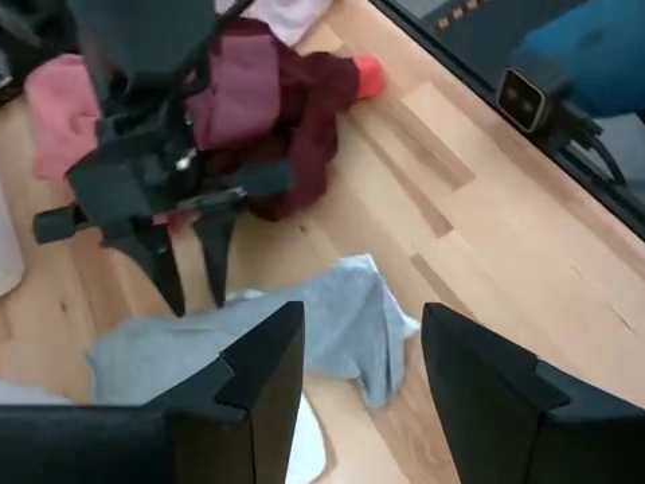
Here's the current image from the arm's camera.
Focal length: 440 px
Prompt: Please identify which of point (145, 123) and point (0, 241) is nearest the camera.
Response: Point (145, 123).

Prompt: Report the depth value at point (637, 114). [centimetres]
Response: 72.4 cm.

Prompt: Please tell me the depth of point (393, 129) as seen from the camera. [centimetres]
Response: 39.4 cm.

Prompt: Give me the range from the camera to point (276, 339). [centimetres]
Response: 8.1 cm.

